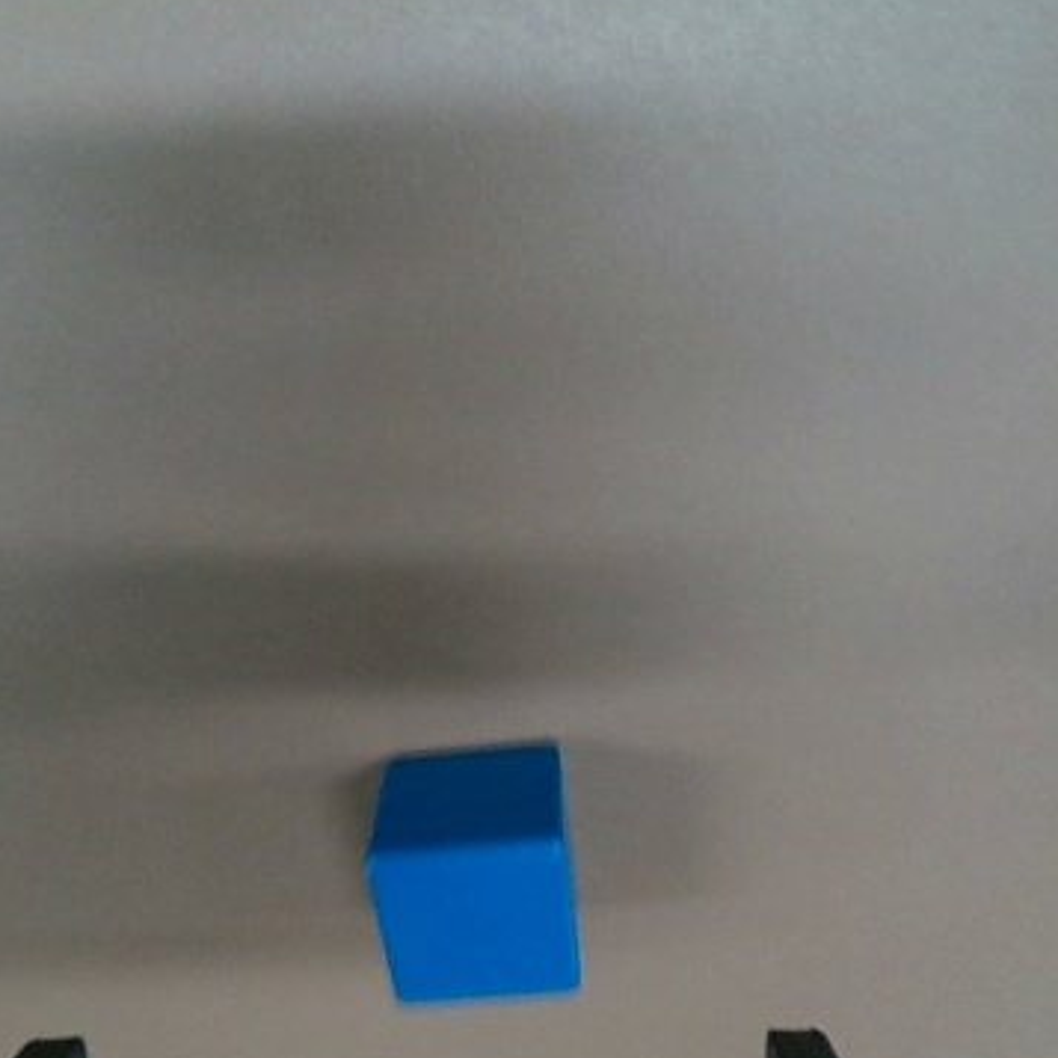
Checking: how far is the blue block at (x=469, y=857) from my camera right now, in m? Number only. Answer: 0.284
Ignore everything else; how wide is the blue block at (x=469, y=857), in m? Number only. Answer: 0.051
